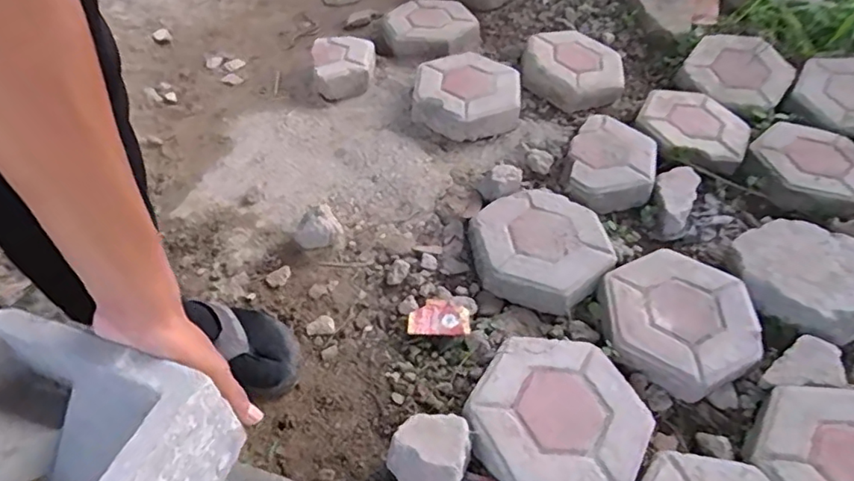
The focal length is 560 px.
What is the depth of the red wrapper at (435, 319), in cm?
78.7
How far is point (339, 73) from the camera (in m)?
1.144
